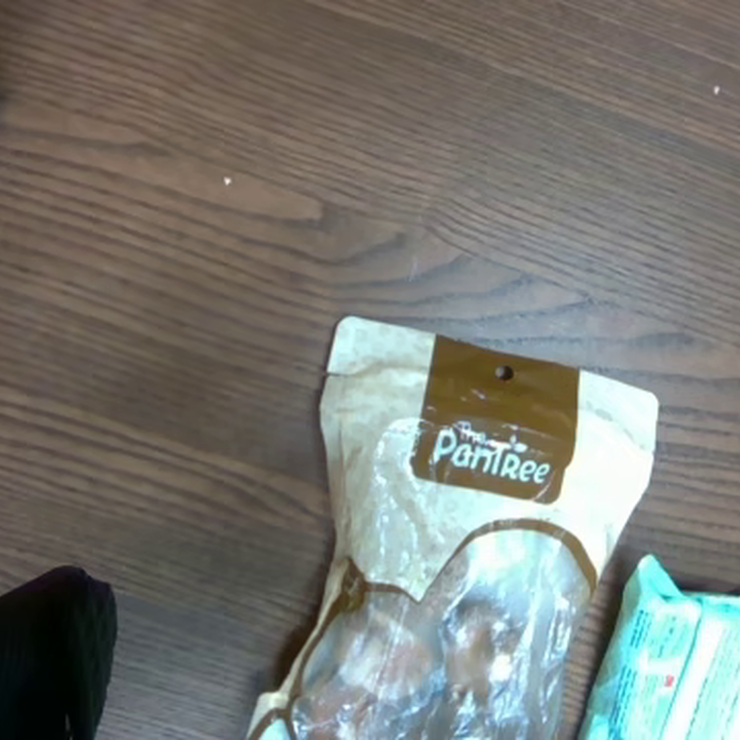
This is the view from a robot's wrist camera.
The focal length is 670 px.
Input: If you numbered the teal packet at x=675, y=695 and the PanTree snack pouch at x=492, y=442 from left to right, which would get number 1: the PanTree snack pouch at x=492, y=442 or the teal packet at x=675, y=695?
Output: the PanTree snack pouch
Input: From the camera's view, to catch the teal packet at x=675, y=695 before it topples sideways into the PanTree snack pouch at x=492, y=442, put the support on its right or left side?
Output: left
